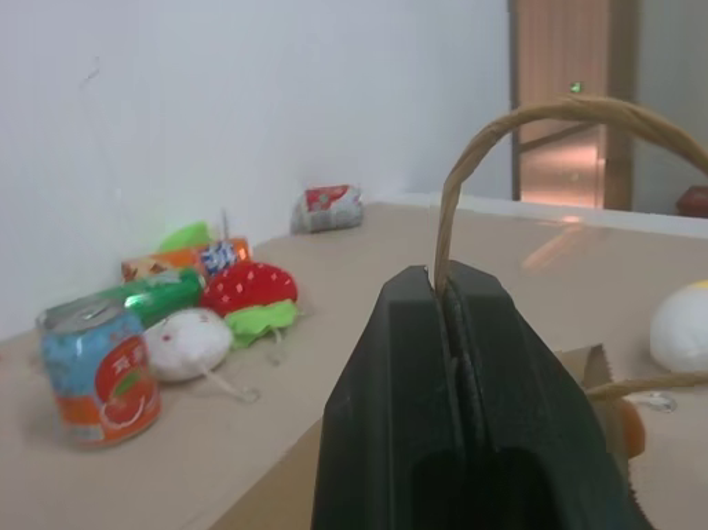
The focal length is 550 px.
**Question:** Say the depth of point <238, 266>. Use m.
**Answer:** 0.541 m

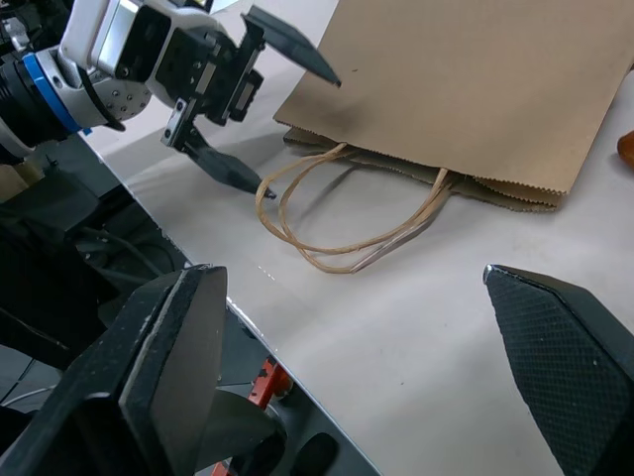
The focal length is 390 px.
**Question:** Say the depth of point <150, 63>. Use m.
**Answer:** 0.238 m

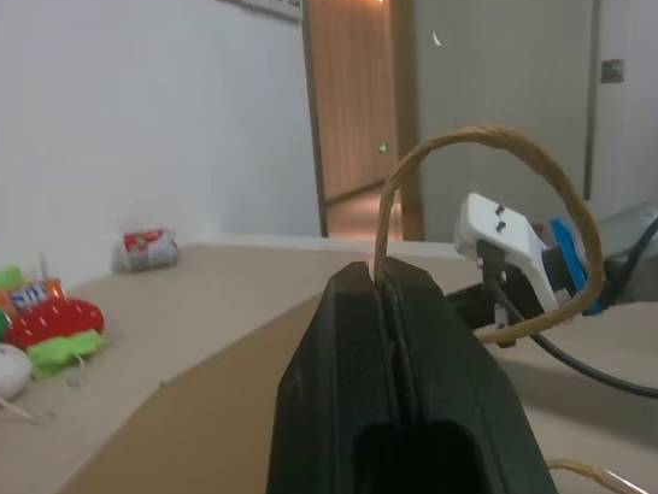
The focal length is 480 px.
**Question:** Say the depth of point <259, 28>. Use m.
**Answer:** 1.080 m

